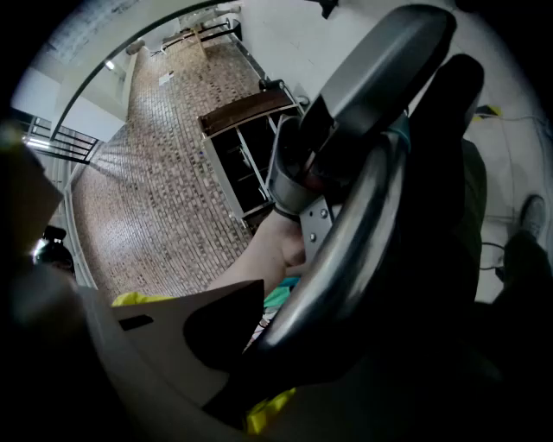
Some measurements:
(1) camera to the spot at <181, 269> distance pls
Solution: approximately 1.49 metres
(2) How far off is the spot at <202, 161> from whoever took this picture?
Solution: approximately 1.42 metres
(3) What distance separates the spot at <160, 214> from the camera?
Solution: approximately 1.42 metres
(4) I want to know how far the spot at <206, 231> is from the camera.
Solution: approximately 1.49 metres
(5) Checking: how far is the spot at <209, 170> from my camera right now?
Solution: approximately 1.44 metres
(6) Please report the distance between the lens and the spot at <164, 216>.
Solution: approximately 1.43 metres
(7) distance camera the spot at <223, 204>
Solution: approximately 1.48 metres
